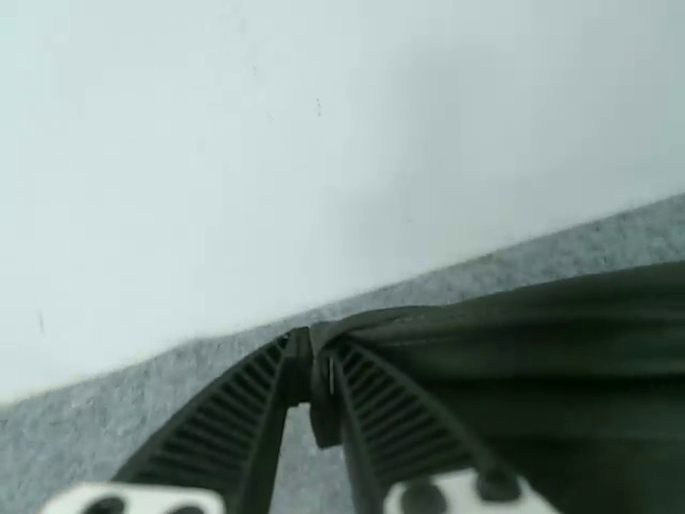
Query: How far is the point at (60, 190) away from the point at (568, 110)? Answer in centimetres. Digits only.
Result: 25.7
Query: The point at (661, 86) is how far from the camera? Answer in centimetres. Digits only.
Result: 24.6
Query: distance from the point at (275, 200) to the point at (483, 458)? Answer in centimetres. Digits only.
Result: 19.6
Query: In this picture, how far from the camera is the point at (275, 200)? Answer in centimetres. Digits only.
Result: 25.8
